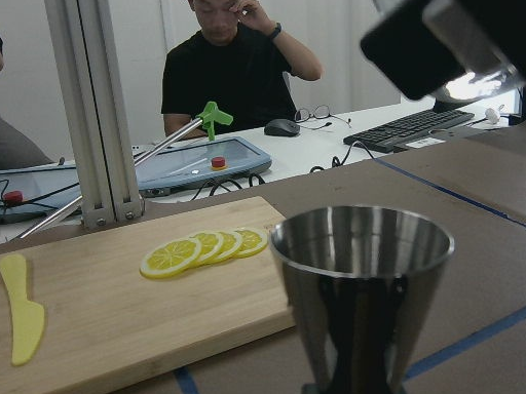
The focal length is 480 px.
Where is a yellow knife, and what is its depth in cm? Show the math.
Location: (28, 314)
Opposite edges: (12, 310), (42, 306)
Span in pixels = √((42 − 12)² + (310 − 306)²) = 30 px
Real span ≈ 2.3 cm
Distance = focal length × real span / span in pixels = 480 × 2.3 / 30 = 36.8 cm
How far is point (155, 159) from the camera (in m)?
1.069
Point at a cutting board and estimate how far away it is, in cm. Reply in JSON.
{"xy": [121, 327], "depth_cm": 36.7}
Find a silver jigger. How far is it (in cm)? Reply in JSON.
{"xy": [332, 273], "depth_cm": 14.0}
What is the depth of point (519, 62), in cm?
7.2
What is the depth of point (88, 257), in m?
0.473
